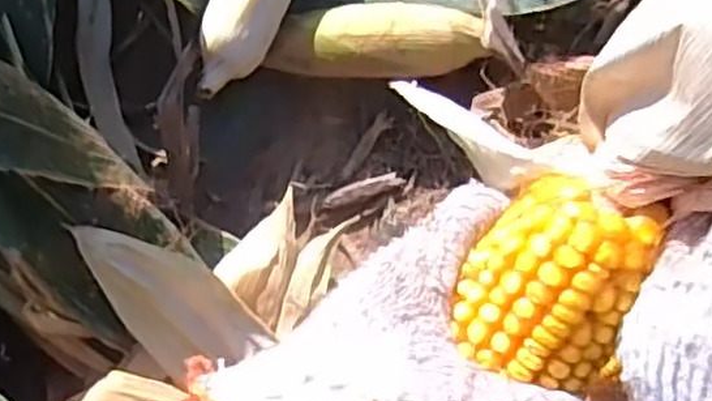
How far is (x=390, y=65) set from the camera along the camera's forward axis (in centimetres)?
72.7

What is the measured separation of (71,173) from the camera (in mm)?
556

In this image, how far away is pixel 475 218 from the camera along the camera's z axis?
28.9 centimetres

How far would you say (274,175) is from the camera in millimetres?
749

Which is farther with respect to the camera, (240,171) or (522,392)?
(240,171)

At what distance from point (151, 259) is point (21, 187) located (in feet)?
0.354

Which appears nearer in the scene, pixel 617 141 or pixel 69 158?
pixel 617 141

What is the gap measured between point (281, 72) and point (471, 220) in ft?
1.648

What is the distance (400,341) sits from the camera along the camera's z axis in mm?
260

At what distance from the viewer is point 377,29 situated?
708mm

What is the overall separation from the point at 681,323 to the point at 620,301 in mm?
27

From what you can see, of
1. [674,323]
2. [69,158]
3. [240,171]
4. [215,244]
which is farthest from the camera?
[240,171]

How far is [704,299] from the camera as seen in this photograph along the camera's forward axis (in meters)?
0.231

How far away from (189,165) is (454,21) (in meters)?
0.261

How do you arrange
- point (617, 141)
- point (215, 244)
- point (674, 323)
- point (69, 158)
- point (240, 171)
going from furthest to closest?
point (240, 171)
point (215, 244)
point (69, 158)
point (617, 141)
point (674, 323)

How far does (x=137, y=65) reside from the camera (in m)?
0.743

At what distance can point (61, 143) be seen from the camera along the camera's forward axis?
0.548 meters

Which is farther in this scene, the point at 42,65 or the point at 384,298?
the point at 42,65

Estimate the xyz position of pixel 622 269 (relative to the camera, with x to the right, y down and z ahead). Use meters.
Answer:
(0.079, 0.020, 0.258)

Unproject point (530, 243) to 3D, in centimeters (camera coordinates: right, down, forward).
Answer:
(5.3, 1.3, 26.3)

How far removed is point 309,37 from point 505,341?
504 millimetres

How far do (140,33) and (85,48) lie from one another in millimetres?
59

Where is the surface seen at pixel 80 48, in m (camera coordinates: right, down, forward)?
(-0.252, -0.138, 0.710)
